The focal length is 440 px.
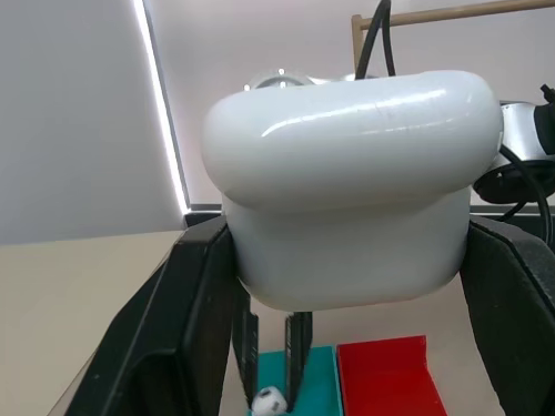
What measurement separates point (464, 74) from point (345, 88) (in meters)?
0.021

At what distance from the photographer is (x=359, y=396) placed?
323 mm

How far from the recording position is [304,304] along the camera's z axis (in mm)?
94

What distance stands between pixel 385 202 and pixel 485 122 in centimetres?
2.2

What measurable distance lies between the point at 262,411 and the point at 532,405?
10.72 inches

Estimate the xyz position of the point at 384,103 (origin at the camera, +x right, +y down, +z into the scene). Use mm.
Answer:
(18, -17, 72)

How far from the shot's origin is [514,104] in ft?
1.132

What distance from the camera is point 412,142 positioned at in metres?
0.070

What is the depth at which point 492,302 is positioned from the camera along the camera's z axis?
7.8 centimetres

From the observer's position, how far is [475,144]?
70 millimetres

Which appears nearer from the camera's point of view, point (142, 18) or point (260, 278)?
point (260, 278)

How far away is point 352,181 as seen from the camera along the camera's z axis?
7.3cm

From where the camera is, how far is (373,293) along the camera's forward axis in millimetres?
92

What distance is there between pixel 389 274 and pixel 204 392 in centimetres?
4.3

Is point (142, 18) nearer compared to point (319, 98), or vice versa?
point (319, 98)

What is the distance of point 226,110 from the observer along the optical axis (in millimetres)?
77

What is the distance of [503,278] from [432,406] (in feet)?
0.889

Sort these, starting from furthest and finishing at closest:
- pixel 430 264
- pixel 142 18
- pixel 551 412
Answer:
pixel 142 18, pixel 430 264, pixel 551 412

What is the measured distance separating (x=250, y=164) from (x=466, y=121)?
3.6cm

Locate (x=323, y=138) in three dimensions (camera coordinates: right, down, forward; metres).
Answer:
(0.008, -0.011, 0.071)

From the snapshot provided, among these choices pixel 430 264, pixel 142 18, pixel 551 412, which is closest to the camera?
pixel 551 412

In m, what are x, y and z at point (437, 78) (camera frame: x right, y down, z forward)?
(0.028, -0.023, 0.074)

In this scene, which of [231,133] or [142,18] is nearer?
[231,133]
